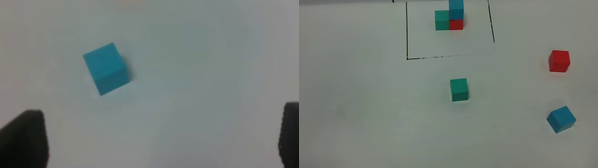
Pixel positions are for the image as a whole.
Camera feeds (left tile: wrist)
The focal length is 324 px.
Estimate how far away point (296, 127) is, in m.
0.11
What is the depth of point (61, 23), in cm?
47.5
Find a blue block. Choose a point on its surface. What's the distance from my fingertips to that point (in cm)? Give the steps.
Where the fingertips would meet: at (156, 123), depth ≈ 12.0 cm
Blue block: at (106, 67), depth ≈ 37.7 cm
Ahead = object depth − fingertip depth = 37.7 − 12.0 = 25.7 cm
Right of the fingertips ≈ -5.2 cm
Down from the fingertips ≈ 0.0 cm
Distance = √(ahead² + right² + down²) = √(25.7² + (-5.2)² + 0.0²) = 26.2 cm
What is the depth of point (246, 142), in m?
0.35
